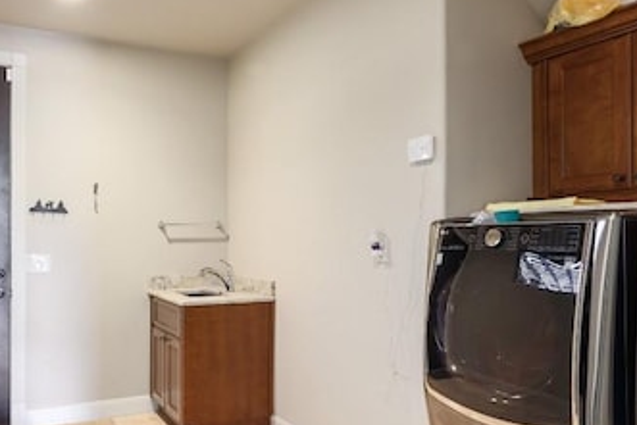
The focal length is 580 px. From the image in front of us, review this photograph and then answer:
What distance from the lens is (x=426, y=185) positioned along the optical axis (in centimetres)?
245

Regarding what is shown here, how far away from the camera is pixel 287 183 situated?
138 inches

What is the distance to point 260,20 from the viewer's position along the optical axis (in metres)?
3.59

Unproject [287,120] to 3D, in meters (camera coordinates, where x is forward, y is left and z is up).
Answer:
(3.50, 0.20, 0.54)

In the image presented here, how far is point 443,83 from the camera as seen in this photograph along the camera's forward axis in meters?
2.38

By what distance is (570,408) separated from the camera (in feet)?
5.28

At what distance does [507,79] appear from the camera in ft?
8.38

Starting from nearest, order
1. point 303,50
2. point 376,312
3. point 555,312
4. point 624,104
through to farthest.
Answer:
1. point 555,312
2. point 624,104
3. point 376,312
4. point 303,50

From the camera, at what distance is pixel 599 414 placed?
1.57 m

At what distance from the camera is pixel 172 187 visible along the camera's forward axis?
4.07 meters

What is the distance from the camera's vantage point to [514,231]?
1.87 metres

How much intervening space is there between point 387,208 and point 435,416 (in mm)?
952

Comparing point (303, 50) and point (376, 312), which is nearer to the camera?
point (376, 312)

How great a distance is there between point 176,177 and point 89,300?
40.9 inches

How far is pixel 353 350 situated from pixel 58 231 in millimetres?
2089

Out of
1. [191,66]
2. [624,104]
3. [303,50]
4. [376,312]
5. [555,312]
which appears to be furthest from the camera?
[191,66]

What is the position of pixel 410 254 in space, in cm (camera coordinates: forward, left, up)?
(252, -38, -18)

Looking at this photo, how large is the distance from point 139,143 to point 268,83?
1004mm

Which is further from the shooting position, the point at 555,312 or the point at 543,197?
the point at 543,197

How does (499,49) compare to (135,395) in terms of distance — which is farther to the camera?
(135,395)

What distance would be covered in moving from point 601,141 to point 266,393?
2305mm

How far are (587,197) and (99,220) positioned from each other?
9.49 feet

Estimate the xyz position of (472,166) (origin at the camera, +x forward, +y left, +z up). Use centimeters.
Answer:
(241, -60, 18)
